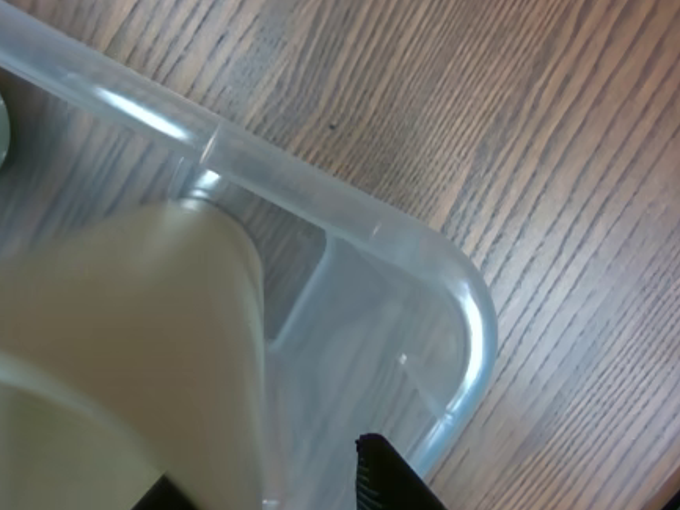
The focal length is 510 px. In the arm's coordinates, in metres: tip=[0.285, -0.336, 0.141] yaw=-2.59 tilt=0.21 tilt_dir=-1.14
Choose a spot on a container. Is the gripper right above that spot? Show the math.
Container: at (379, 303)
Where the gripper would land: (286, 267)
Error right in the picture ≈ 0.044 m
Error up in the picture ≈ -0.018 m
Picture right, in the arm's axes = (cos(yaw), sin(yaw)) = (cos(-2.59), sin(-2.59)) = (-0.852, -0.524)
Picture up, in the arm's axes = (-sin(yaw), cos(yaw)) = (0.524, -0.852)
Move = error right × picture right + error up × picture up = 0.044 × (-0.852, -0.524) + (-0.018) × (0.524, -0.852) = (-0.047, -0.008) m
Target = tip + move = (0.285, -0.336) + (-0.047, -0.008) = (0.238, -0.344) m
Length of the move = √((-0.047)² + (-0.008)²) = 0.048 m
Lined up (within 0.02 m)? 0.048 ≥ 0.02, so no
